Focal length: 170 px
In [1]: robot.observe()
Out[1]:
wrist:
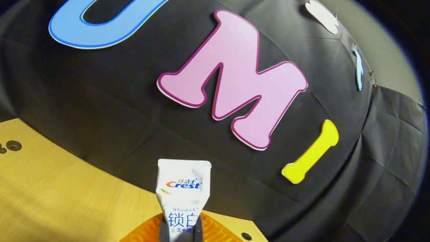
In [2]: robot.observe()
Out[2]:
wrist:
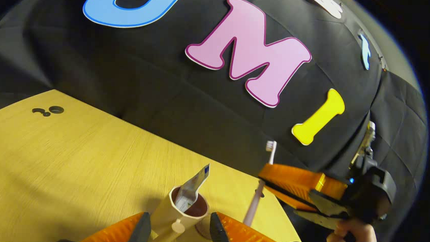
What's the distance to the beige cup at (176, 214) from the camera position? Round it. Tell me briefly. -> The camera is 19cm from the beige cup at (176, 214).
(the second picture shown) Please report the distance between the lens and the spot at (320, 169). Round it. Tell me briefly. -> It's about 75cm away.
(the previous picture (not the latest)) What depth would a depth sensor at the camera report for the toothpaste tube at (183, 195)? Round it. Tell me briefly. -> Estimated at 11cm.
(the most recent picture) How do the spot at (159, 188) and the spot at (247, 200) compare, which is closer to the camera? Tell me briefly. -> The spot at (159, 188) sits closer.
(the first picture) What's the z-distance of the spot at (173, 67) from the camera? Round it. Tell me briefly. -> It's 33cm away.
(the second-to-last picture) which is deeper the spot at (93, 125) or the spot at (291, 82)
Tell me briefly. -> The spot at (291, 82) is further away.
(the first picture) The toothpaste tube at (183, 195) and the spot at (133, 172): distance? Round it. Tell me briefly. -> About 37cm, straight-line.
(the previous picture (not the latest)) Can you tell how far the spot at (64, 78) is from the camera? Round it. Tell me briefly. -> Close to 26cm.
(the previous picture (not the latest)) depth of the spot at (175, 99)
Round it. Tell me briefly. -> That's 35cm.
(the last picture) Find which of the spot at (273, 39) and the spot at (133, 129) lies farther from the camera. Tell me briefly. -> The spot at (133, 129), I'd say.
